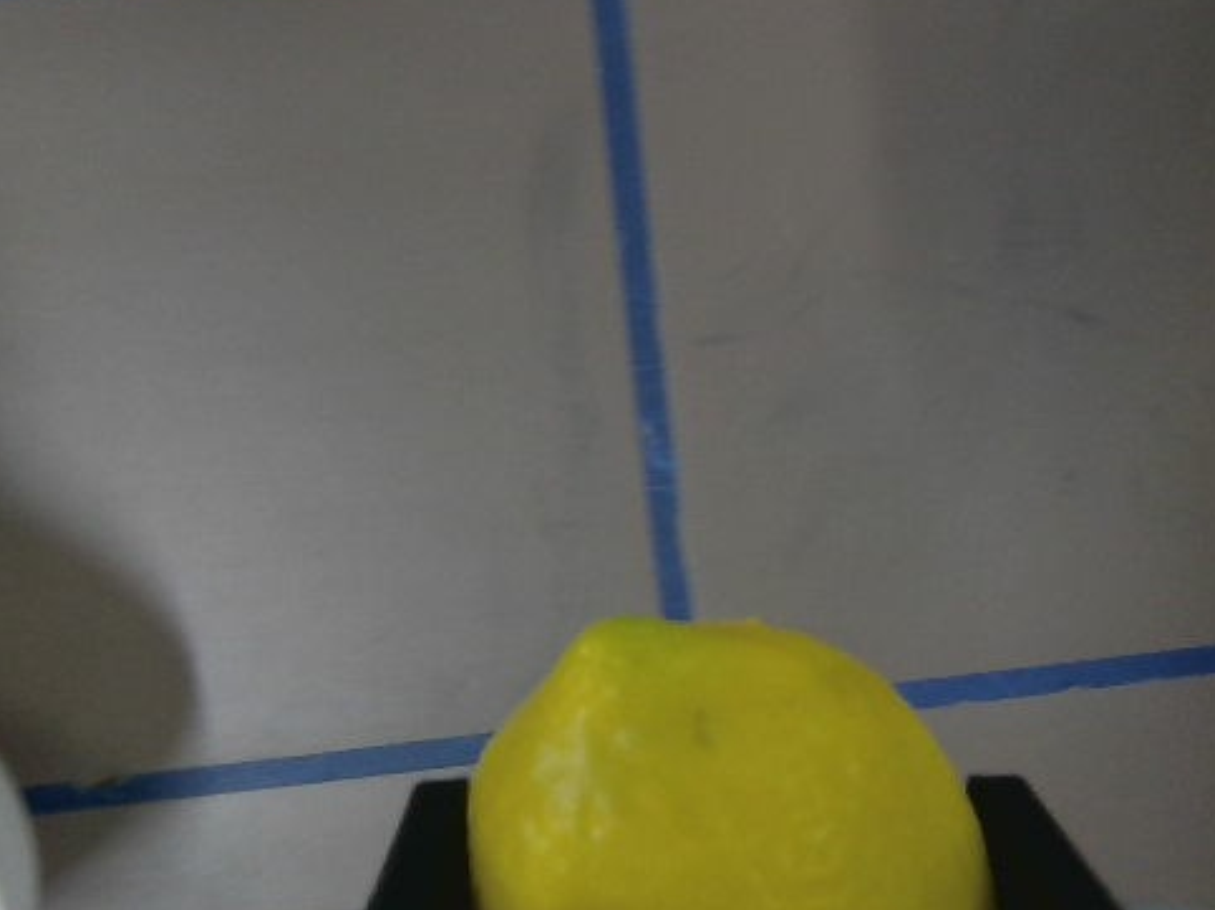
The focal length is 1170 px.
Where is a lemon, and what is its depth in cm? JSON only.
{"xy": [722, 825], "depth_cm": 12.8}
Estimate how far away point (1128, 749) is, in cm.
37.5
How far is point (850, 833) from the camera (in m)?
0.13
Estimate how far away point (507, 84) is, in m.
0.32
